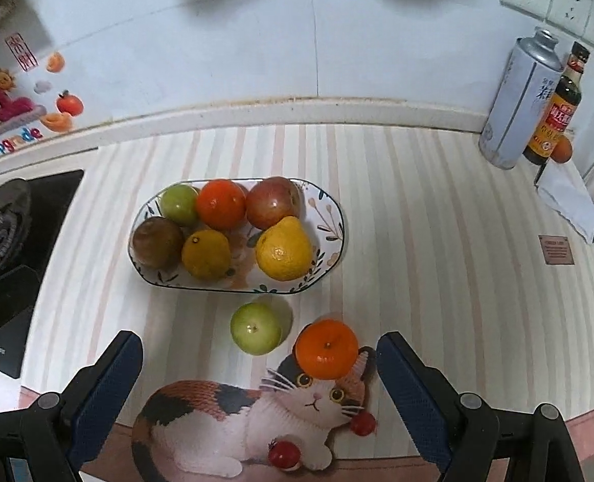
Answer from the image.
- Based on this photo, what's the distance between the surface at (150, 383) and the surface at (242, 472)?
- Roughly 15.0 cm.
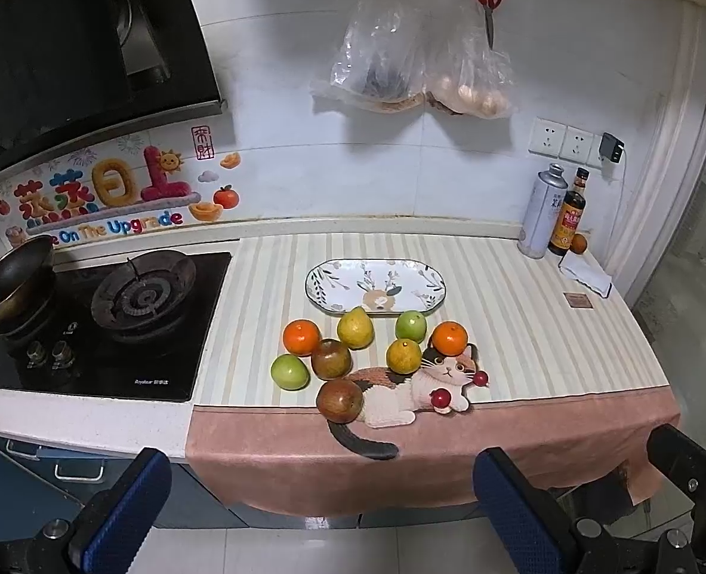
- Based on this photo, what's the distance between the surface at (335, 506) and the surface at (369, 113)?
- Roughly 77.9 cm.
